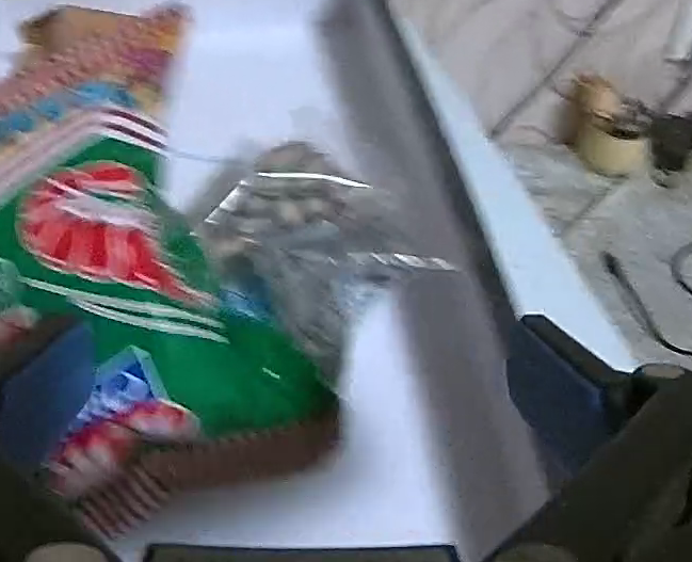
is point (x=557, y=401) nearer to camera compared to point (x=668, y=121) Yes.
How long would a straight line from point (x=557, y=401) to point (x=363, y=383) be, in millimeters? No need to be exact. About 118 millimeters.
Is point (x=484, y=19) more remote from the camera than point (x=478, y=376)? Yes.
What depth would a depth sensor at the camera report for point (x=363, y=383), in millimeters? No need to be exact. About 227 millimeters.
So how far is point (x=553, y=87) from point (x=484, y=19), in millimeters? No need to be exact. About 136 millimeters.
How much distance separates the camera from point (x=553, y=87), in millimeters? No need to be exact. About 788 millimeters.
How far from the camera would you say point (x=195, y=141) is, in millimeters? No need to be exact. About 295 millimeters.
